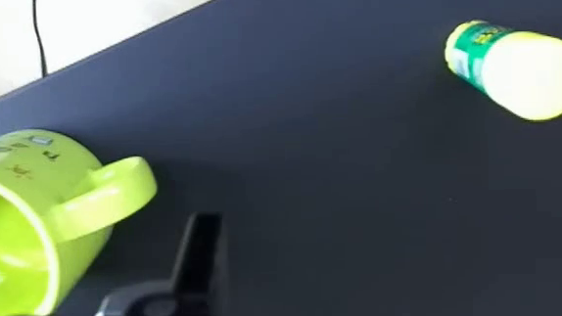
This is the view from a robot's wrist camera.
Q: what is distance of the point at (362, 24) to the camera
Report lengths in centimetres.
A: 36.9 centimetres, roughly.
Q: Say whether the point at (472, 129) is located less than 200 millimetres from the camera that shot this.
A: nope
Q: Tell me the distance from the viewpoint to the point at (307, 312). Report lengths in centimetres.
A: 40.8 centimetres from the camera.
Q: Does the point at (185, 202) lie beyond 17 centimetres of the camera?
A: yep
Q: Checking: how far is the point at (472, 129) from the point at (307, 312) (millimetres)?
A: Approximately 137 millimetres.
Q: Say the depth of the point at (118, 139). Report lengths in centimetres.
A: About 39.0 centimetres.
